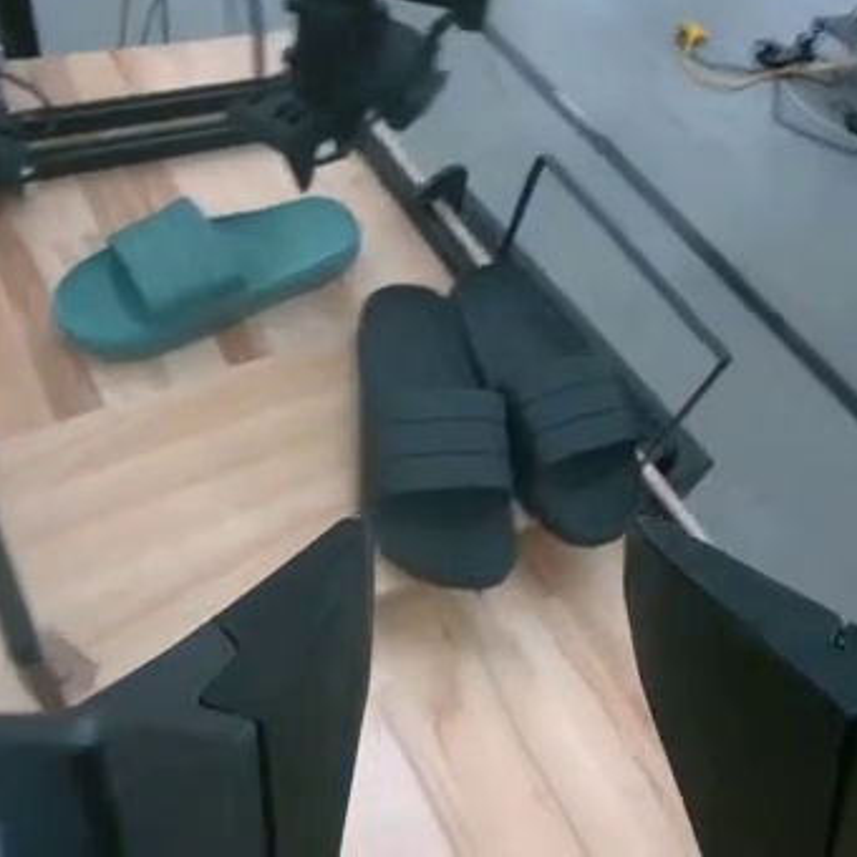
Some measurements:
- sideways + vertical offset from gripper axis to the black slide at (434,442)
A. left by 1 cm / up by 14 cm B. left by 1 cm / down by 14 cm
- B
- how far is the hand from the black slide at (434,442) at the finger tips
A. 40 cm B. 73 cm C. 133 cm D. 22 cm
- A
